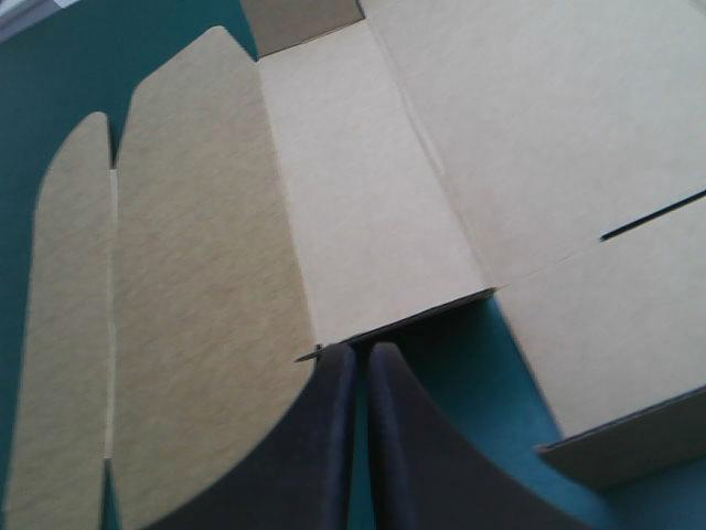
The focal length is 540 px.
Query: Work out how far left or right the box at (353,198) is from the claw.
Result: 1 mm to the left
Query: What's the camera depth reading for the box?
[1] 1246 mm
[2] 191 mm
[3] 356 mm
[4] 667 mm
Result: [3] 356 mm
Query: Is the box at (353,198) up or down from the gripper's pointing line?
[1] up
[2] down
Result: [2] down
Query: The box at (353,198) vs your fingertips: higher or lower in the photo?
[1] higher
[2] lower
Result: [1] higher
